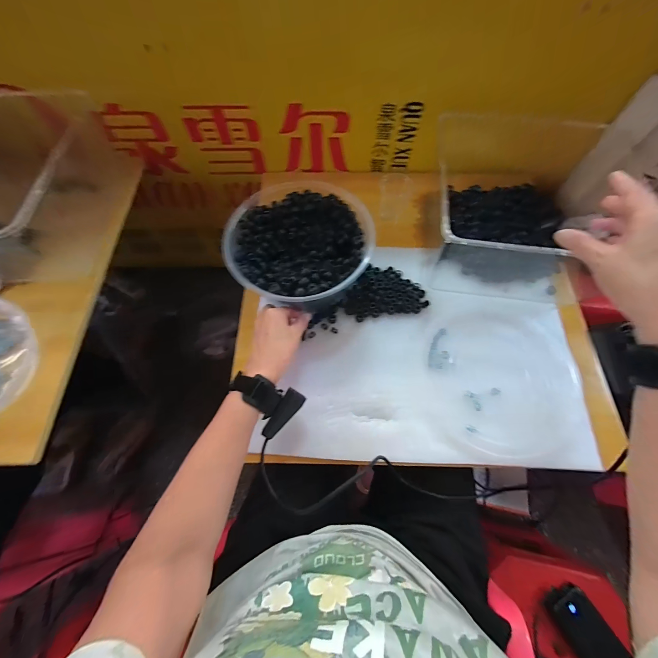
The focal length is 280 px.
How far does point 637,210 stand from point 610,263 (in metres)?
0.056

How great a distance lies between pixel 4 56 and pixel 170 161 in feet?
1.164

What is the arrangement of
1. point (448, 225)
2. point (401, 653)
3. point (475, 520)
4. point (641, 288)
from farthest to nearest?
1. point (475, 520)
2. point (448, 225)
3. point (641, 288)
4. point (401, 653)

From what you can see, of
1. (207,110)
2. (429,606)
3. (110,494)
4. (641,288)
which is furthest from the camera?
(110,494)

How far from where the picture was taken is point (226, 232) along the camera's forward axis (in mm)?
465

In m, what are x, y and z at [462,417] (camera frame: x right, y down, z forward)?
(0.208, 0.138, 0.438)

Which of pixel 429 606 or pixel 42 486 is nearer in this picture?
pixel 429 606

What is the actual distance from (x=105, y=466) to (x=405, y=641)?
110.5cm

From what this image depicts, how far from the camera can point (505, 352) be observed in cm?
47.5

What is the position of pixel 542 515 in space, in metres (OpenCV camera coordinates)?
(0.629, 0.547, 0.825)

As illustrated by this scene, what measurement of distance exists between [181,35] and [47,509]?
113.6 cm

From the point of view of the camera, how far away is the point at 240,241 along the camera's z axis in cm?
48.1

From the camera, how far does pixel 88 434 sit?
103.4 cm

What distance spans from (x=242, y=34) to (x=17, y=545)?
43.25 inches

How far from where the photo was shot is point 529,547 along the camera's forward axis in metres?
0.786

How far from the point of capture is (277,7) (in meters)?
0.517

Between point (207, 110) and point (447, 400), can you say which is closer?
point (447, 400)

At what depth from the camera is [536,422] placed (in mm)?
429

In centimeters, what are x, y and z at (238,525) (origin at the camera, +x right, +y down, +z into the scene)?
(-14.5, 31.3, 44.8)

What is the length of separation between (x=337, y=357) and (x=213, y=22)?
0.641m

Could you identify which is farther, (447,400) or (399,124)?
(399,124)

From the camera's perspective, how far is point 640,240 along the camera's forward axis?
0.260m

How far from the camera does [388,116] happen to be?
0.556 metres
